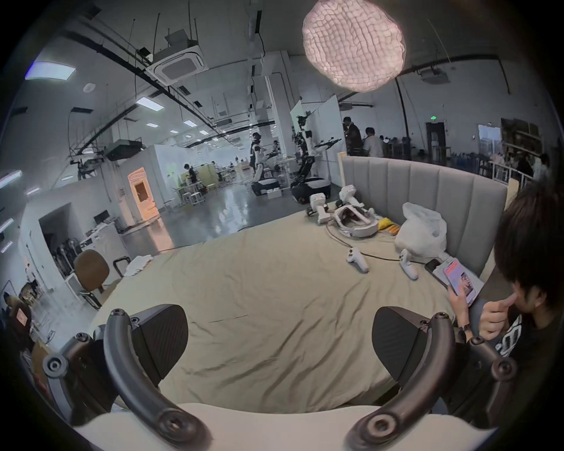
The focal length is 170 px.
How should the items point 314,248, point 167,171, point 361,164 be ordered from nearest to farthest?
point 314,248
point 361,164
point 167,171

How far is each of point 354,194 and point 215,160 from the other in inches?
276.45

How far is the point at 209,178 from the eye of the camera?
640.6 centimetres

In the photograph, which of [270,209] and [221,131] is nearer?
[270,209]

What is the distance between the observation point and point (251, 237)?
1089 mm

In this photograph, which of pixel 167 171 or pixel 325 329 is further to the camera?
pixel 167 171

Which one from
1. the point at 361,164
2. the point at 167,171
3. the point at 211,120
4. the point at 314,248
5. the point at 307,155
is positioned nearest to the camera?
the point at 314,248

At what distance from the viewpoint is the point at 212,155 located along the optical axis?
21.445 feet

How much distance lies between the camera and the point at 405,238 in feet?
1.973

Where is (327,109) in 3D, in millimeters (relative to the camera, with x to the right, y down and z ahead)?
(844, -2190, 2563)

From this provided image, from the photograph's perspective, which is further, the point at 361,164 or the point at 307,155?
the point at 307,155

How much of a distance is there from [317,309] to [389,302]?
0.797ft

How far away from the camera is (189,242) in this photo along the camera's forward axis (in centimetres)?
270.8

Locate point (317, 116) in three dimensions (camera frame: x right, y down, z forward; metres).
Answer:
(0.770, -2.400, 3.117)

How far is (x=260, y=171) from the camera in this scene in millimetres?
4054

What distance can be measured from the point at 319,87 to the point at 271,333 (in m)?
8.375

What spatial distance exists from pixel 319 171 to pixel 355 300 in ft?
13.858

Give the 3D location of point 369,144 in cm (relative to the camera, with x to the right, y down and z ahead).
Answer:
(174.9, -163.3, 280.8)

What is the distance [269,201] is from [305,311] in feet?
10.716

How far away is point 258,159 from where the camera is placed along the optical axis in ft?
12.967

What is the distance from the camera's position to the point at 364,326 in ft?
1.288

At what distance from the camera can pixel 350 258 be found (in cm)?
65.8

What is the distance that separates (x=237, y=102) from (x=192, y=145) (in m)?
2.838
